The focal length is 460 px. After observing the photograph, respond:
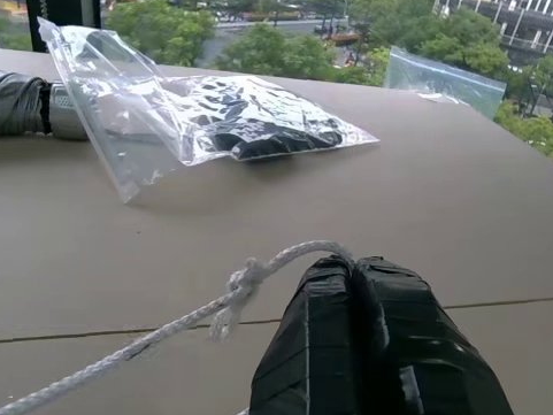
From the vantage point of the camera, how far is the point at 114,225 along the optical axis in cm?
23.6

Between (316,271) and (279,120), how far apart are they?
0.296 m

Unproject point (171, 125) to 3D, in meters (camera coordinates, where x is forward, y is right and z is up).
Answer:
(0.318, -0.071, 0.056)

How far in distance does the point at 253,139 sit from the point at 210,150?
0.033 m

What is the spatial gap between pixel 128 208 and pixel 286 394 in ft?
0.695

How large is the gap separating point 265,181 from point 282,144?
4.2cm

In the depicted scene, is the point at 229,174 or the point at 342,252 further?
the point at 229,174

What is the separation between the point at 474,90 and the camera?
86.1 centimetres

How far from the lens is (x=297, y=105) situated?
422 mm

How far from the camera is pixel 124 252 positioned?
21.7cm

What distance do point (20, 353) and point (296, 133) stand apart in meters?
0.250

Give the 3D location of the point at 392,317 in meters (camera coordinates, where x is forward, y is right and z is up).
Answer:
(0.067, 0.018, -0.017)

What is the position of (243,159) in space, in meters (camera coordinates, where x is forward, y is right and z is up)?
(0.311, -0.022, 0.032)

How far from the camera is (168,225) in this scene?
243 mm

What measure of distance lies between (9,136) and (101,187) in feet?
0.280

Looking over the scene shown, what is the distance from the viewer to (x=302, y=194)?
0.308 meters

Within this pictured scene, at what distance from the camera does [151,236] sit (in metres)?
0.232

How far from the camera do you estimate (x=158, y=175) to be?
282 mm

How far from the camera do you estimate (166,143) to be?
307mm
